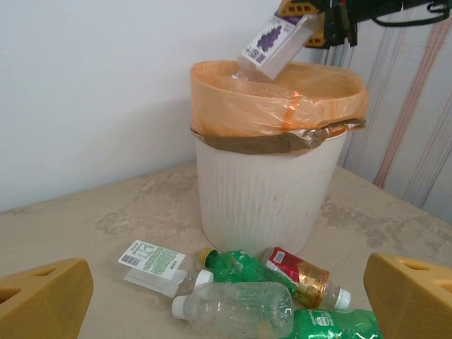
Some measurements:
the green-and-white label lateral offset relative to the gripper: 13 cm left
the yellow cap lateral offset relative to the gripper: 3 cm left
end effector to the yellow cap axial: 28 cm
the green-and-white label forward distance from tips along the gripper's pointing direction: 26 cm
